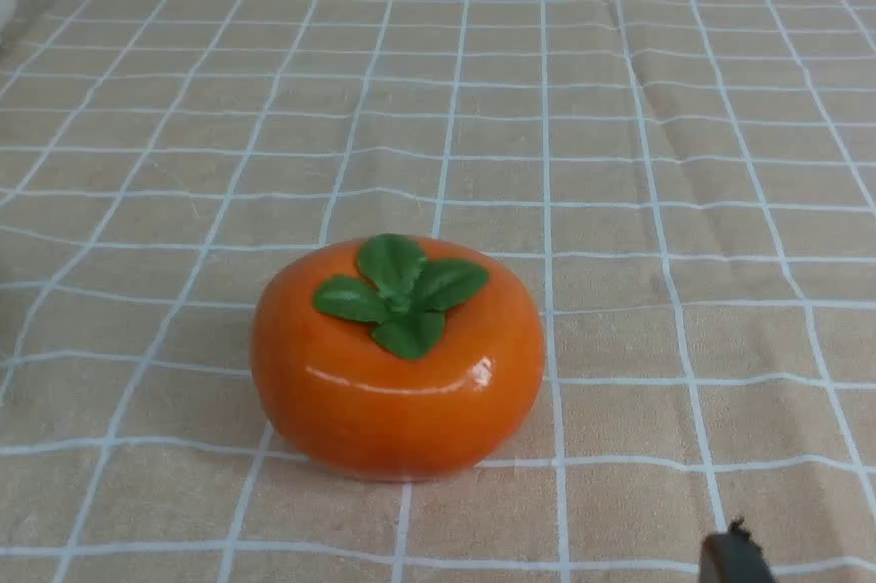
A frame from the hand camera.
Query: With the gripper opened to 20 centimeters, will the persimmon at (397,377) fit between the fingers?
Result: yes
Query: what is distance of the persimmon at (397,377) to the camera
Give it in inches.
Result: 10.0
